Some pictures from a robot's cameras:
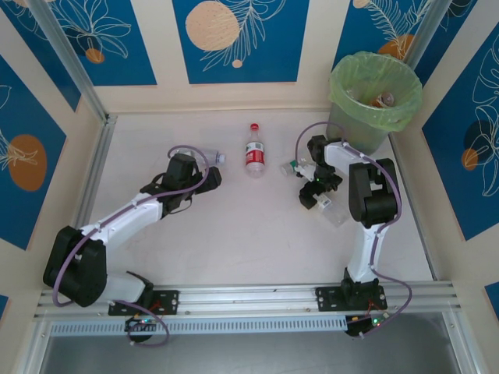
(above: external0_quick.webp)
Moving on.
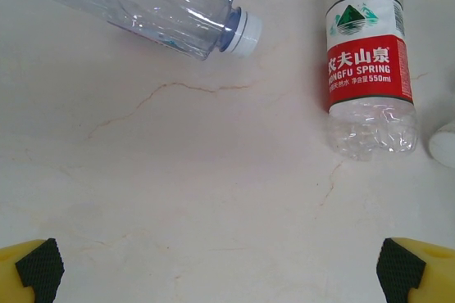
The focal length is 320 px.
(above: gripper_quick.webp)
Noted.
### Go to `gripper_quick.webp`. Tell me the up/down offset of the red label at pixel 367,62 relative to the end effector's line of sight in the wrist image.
1.6 cm up

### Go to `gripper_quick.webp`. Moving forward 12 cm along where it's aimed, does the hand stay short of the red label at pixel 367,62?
yep

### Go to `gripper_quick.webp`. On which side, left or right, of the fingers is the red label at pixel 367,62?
right

